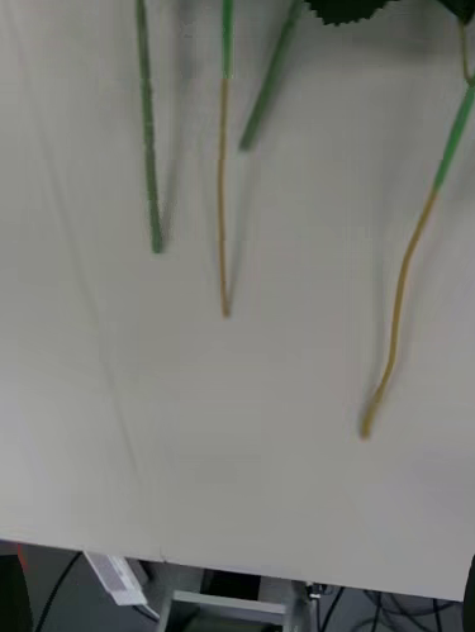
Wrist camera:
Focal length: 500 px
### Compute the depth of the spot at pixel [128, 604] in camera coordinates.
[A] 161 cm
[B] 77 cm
A

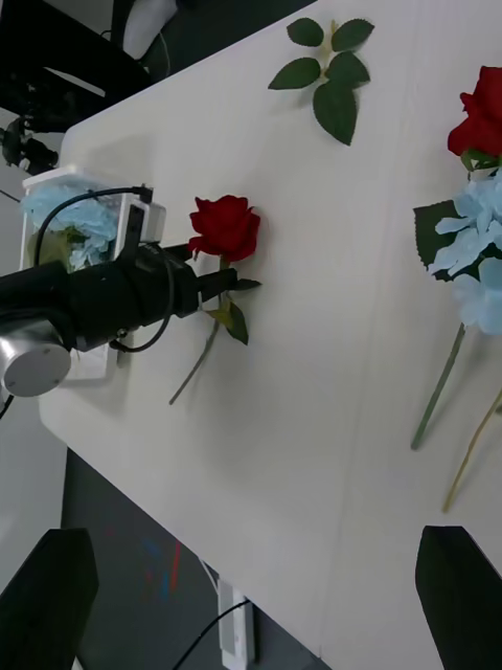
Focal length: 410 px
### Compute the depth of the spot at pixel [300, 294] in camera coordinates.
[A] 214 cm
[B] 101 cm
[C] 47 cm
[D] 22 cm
C

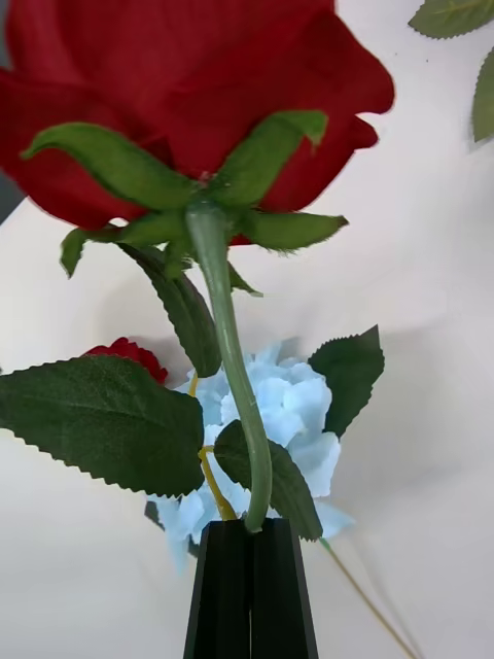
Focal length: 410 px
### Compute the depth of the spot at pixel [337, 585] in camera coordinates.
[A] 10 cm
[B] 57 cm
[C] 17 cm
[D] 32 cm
D

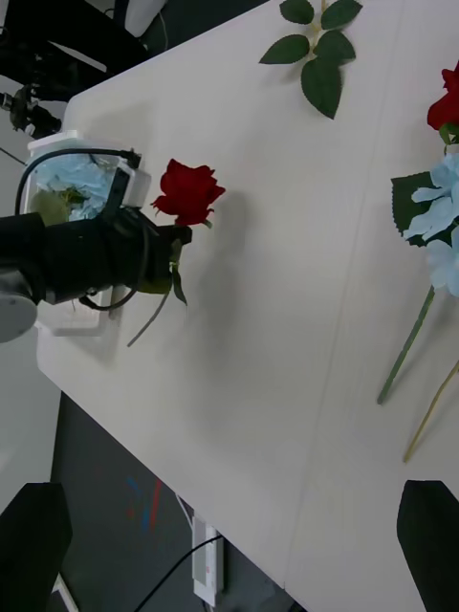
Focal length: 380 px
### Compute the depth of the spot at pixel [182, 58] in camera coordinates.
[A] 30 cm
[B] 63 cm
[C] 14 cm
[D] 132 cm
B

